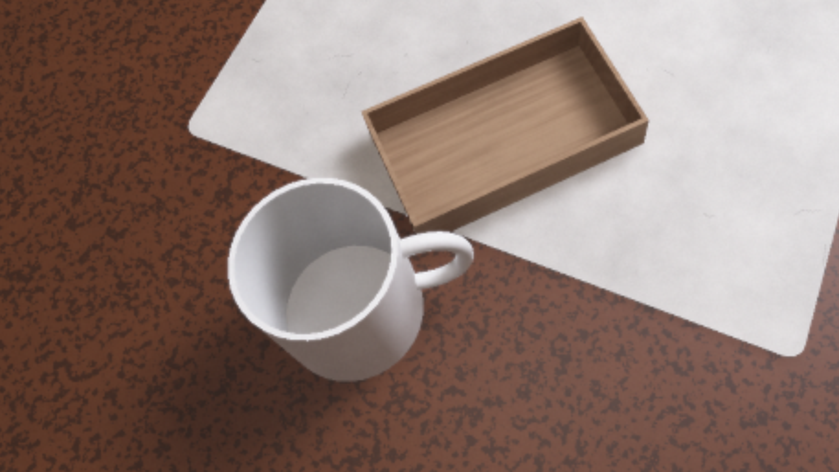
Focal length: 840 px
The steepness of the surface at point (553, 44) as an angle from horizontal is 89 deg.
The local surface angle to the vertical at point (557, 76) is 90 deg.
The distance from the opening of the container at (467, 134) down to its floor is 2.9 centimetres.
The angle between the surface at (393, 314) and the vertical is 0 deg.
